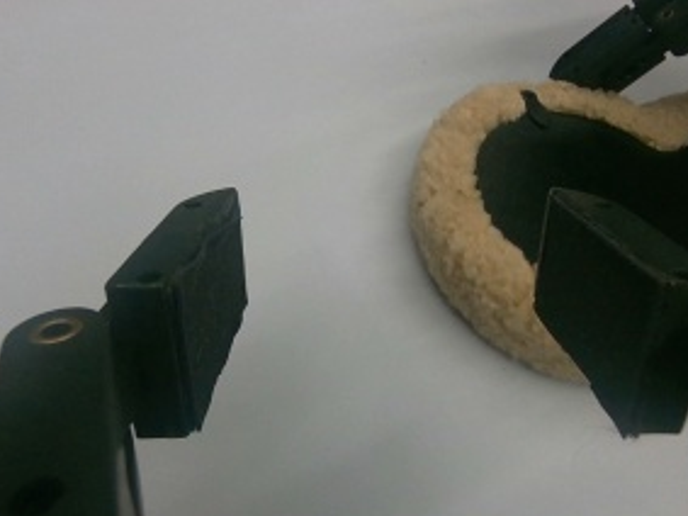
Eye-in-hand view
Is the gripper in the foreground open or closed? It is open
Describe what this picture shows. A fuzzy tan item with a dark middle lies on a white surface, with the dark fingers of a gripper in front and part of another dark mechanical device at the top right.
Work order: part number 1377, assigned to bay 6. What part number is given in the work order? The part number is 1377.
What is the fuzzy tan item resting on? A plain white surface
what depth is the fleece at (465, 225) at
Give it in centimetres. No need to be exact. Roughly 18 cm
